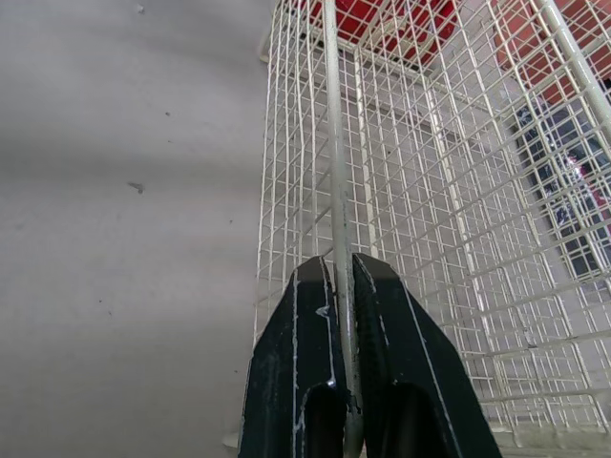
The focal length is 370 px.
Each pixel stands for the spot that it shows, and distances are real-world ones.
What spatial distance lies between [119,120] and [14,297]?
0.098 meters

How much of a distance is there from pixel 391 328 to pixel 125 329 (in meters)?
0.131

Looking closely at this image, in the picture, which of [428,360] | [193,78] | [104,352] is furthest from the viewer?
[193,78]

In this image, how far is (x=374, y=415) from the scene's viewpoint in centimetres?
6.4

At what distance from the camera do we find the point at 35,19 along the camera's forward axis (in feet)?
0.632

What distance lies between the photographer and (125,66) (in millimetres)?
206

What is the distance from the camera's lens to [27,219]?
0.156 metres

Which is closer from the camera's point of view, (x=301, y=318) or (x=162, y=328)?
(x=301, y=318)

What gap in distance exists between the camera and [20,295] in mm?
145

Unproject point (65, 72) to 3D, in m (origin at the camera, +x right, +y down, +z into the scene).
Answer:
(-0.125, -0.083, 0.189)

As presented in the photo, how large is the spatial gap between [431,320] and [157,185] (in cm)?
15.9

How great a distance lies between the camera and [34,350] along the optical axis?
0.459ft

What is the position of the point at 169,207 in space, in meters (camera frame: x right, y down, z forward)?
(-0.069, -0.013, 0.186)

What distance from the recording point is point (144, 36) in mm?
220

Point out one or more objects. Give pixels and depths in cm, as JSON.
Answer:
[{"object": "vertical corner post", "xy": [336, 144], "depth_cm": 9.5}]

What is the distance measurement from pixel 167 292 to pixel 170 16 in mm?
181

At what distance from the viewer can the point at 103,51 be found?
8.02 inches
